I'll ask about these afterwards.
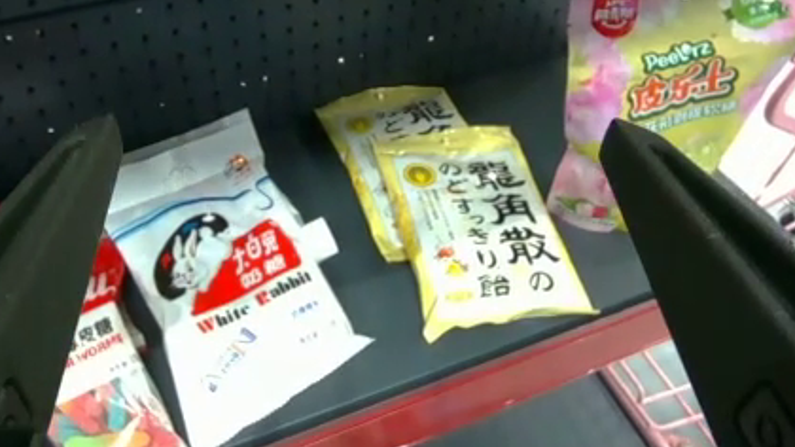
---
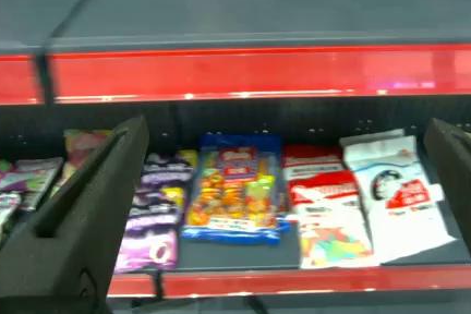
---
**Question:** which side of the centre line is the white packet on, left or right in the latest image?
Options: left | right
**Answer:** right

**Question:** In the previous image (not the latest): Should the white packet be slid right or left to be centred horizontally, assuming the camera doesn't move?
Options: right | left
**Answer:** right

